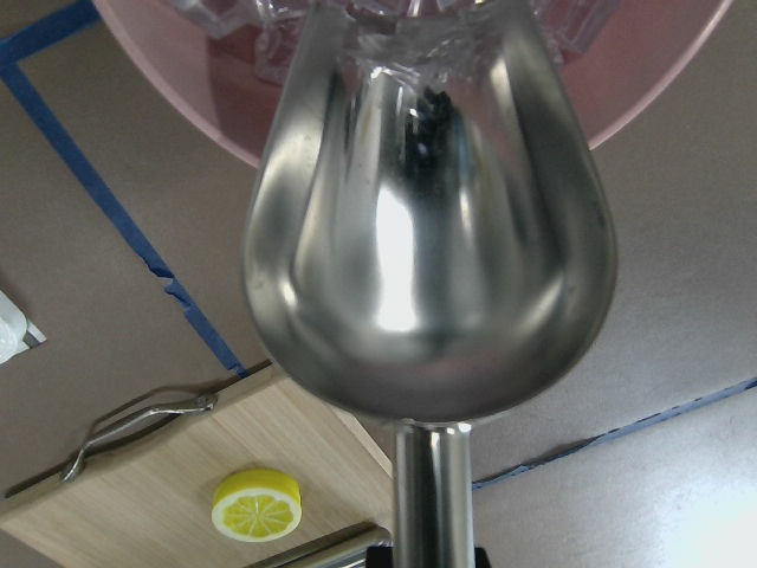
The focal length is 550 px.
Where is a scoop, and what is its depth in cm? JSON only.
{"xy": [429, 241], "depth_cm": 11.5}
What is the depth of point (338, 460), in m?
0.375
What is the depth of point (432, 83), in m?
0.122
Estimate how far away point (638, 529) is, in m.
0.509
